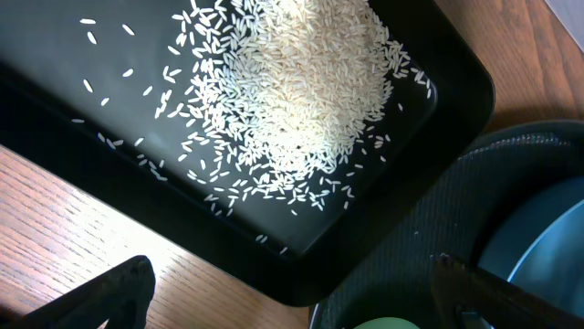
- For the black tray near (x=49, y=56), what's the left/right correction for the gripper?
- 5 inches left.
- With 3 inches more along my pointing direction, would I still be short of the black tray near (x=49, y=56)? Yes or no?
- Yes
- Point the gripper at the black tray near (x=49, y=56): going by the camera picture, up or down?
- Head up to aim at the black tray near (x=49, y=56).
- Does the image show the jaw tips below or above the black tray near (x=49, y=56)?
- In the image, the jaw tips are below the black tray near (x=49, y=56).
